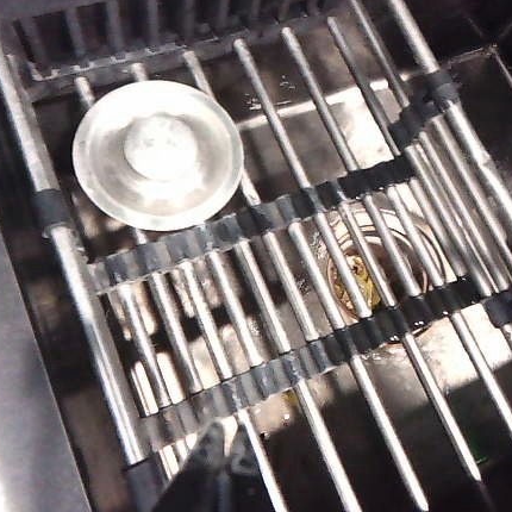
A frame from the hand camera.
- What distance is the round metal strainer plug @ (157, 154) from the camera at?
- 27.8 centimeters, roughly.
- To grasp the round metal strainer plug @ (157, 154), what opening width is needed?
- I'd put it at 8.6 centimeters.
